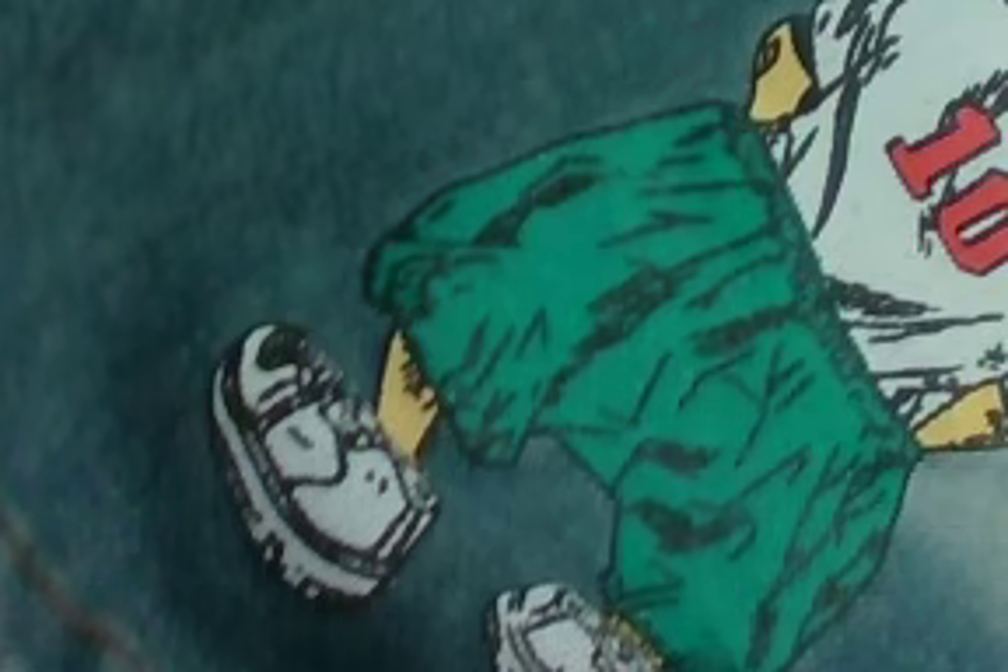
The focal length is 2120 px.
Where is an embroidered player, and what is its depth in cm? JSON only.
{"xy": [775, 302], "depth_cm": 23.3}
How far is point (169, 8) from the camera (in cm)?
18.5
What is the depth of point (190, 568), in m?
0.18
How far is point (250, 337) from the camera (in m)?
0.19
